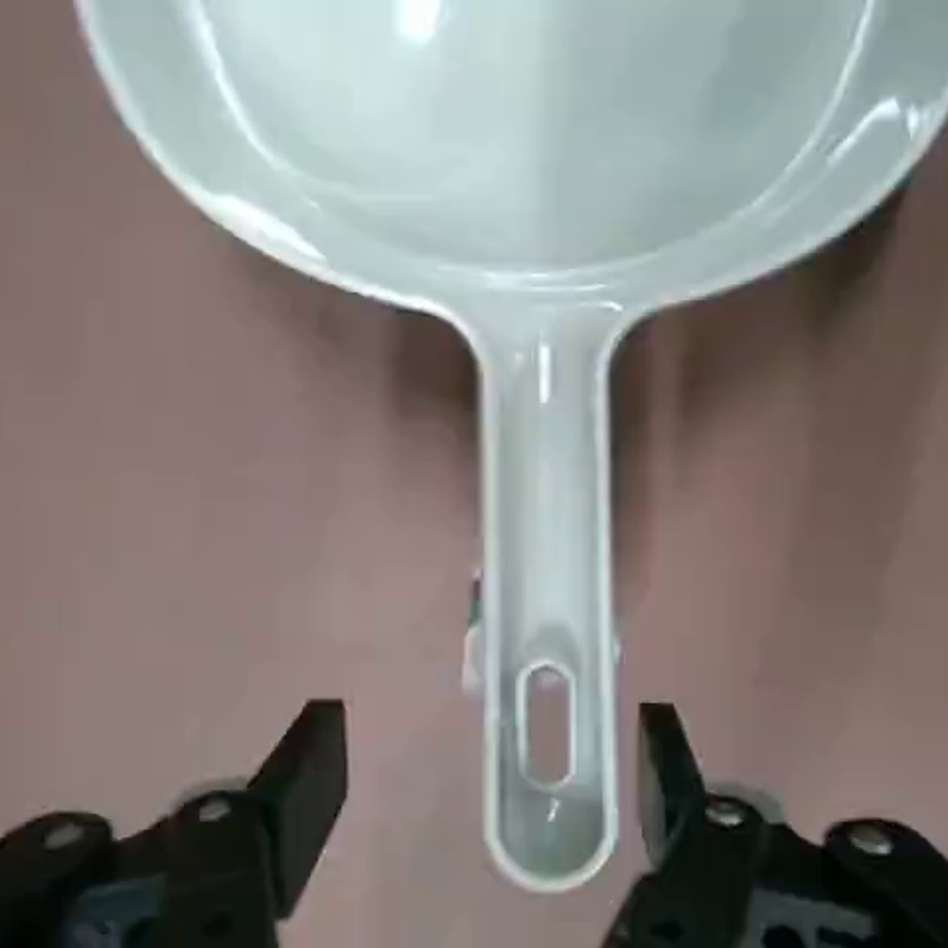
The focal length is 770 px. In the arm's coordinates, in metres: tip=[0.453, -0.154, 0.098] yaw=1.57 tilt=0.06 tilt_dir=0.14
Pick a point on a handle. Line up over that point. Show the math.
Handle: pixel (546, 593)
Spot straight below the gripper: (495, 724)
Offset right in the image: about 0.011 m
Offset up in the image: about 0.025 m
Image right, in the arm's axes = (cos(yaw), sin(yaw)) = (cos(1.57), sin(1.57)) = (0.001, 1.000)
Image up, in the arm's axes = (-sin(yaw), cos(yaw)) = (-1.000, 0.001)
Move = offset right * image right + offset up * image up = 0.011 * (0.001, 1.000) + 0.025 * (-1.000, 0.001) = (-0.025, 0.011) m
Goal = tip + move = (0.453, -0.154) + (-0.025, 0.011) = (0.428, -0.143) m
Distance to move = sqrt((-0.025)^2 + 0.011^2) = 0.027 m
Already lined up (within 0.02 m)? 0.027 >= 0.02, so no
